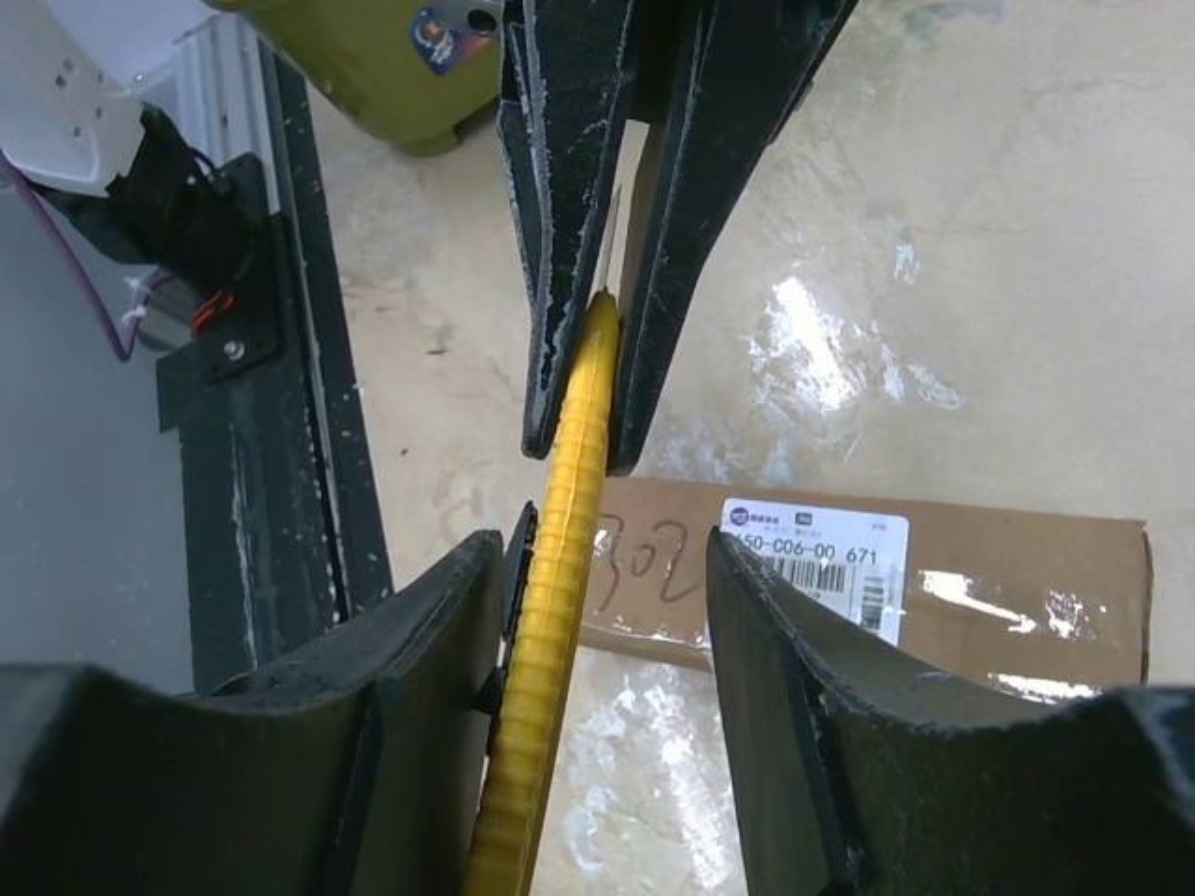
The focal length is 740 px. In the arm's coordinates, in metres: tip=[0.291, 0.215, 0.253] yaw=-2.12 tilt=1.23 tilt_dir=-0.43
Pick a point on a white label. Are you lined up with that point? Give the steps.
White label: at (835, 555)
Going straight down, the gripper lands at: (605, 547)
Error right in the image ≈ 0.041 m
Error up in the image ≈ 0.029 m
Image right, in the arm's axes = (cos(yaw), sin(yaw)) = (cos(-2.12), sin(-2.12)) = (-0.522, -0.853)
Image up, in the arm's axes = (-sin(yaw), cos(yaw)) = (0.853, -0.522)
Move = error right · image right + error up · image up = 0.041 · (-0.522, -0.853) + 0.029 · (0.853, -0.522) = (0.003, -0.050) m
Target = tip + move = (0.291, 0.215) + (0.003, -0.050) = (0.294, 0.165) m
Distance to move = √(0.003² + (-0.050)²) = 0.050 m
Lined up (within 0.02 m)? 0.050 ≥ 0.02, so no
